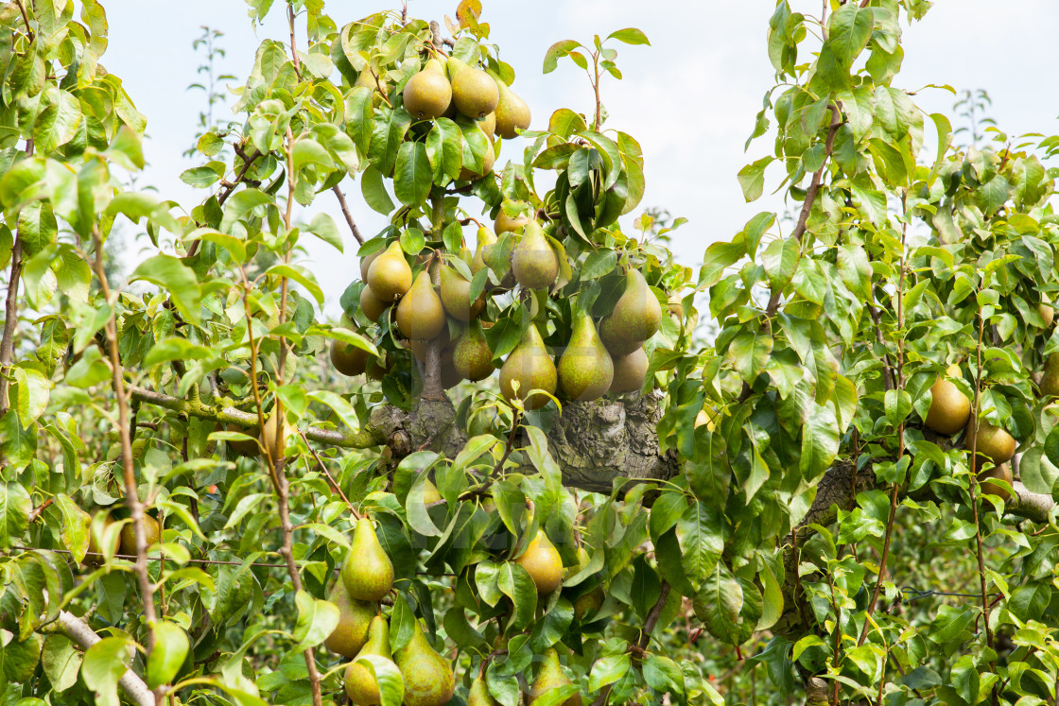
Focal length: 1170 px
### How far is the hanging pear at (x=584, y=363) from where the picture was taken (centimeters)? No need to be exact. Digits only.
144

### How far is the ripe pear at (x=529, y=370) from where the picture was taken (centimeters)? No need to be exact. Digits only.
143

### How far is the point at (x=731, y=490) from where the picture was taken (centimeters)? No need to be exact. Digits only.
134

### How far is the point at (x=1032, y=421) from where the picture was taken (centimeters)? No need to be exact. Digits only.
167

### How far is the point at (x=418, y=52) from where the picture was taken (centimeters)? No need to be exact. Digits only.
156

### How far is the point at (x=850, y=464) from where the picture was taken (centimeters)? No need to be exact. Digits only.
177

